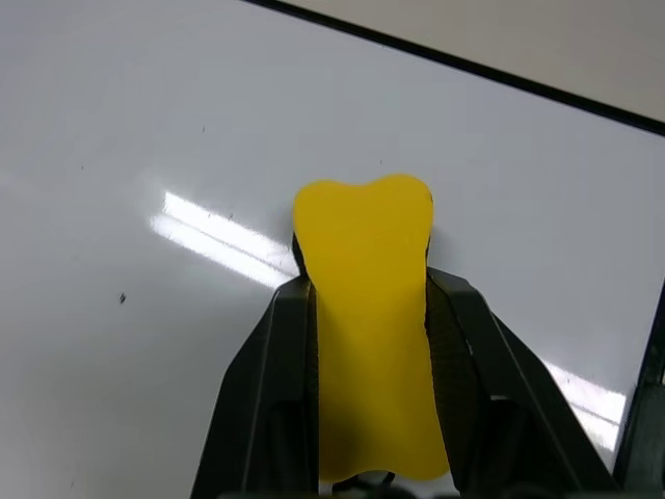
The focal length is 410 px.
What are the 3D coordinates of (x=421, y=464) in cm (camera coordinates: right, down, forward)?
(2.0, 4.6, 8.6)

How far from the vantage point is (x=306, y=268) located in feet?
0.33

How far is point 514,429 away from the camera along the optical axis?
0.06 metres

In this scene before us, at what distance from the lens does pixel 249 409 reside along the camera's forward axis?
62 mm

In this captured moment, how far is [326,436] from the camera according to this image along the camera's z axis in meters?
0.09

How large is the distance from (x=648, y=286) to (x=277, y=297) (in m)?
0.10

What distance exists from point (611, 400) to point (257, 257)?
103 mm

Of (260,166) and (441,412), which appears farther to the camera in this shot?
(260,166)

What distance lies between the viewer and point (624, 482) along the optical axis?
98 mm

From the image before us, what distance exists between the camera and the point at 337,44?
14.4 cm

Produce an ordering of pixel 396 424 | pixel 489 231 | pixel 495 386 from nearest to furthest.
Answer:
pixel 495 386 < pixel 396 424 < pixel 489 231

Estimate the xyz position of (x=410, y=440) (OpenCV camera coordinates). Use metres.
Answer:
(0.018, 0.041, 0.087)

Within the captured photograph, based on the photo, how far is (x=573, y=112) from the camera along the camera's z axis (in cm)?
13.2

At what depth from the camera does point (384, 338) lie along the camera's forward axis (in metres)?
0.09

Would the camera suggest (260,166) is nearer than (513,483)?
No

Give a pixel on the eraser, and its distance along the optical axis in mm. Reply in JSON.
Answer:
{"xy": [369, 312], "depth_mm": 92}
